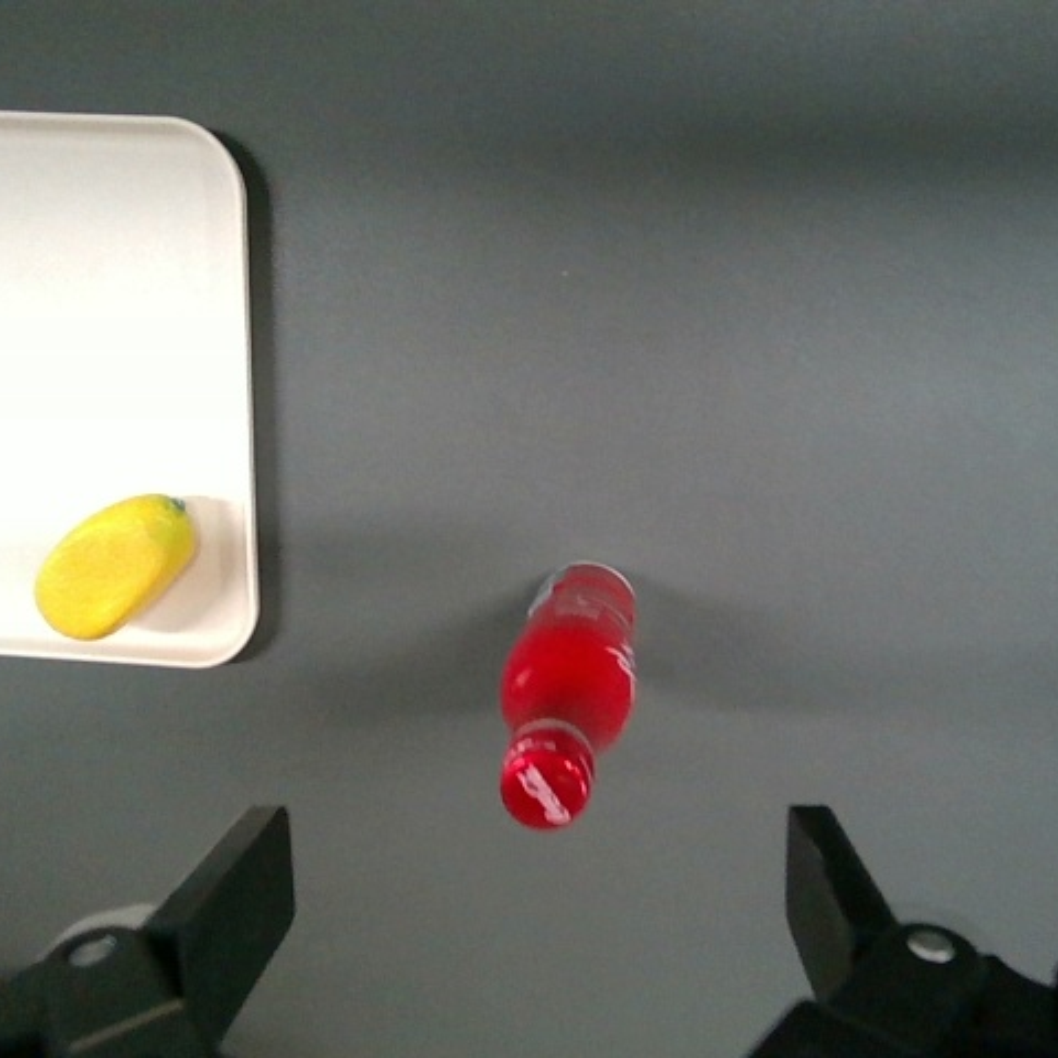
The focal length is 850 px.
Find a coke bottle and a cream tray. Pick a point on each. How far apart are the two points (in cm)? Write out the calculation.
Coke bottle: at (569, 688), depth ≈ 29.6 cm
Cream tray: at (47, 287), depth ≈ 41.2 cm
Offset in the image plane ≈ 31.1 cm
Depth offset = 41.2 - 29.6 = 11.6 cm
Total distance = sqrt(offset in the image plane^2 + depth offset^2) = sqrt(31.1^2 + 11.6^2) = 33.2 cm
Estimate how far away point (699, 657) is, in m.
0.434
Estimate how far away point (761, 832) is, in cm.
45.1
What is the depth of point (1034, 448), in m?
0.405
